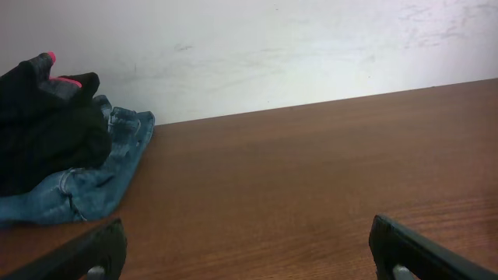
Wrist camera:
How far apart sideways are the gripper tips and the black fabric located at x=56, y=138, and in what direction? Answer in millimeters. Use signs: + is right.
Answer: -269
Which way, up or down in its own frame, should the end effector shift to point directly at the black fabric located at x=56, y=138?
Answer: down
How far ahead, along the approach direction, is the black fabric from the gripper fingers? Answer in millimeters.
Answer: 242
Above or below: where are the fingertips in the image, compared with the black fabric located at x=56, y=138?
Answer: below
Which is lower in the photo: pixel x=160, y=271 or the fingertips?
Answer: pixel x=160, y=271
